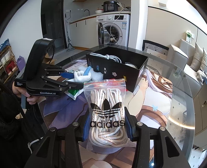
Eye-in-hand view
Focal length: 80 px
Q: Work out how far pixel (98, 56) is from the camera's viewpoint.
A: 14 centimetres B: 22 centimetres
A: B
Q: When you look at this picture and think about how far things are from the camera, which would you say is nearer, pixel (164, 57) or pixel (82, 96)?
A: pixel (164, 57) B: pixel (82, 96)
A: B
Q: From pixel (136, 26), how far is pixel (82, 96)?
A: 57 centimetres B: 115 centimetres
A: B
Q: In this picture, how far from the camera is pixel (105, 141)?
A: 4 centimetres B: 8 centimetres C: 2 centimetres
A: B
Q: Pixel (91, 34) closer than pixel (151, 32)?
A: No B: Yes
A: A
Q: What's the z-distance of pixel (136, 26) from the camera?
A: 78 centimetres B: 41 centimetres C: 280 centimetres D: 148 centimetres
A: A
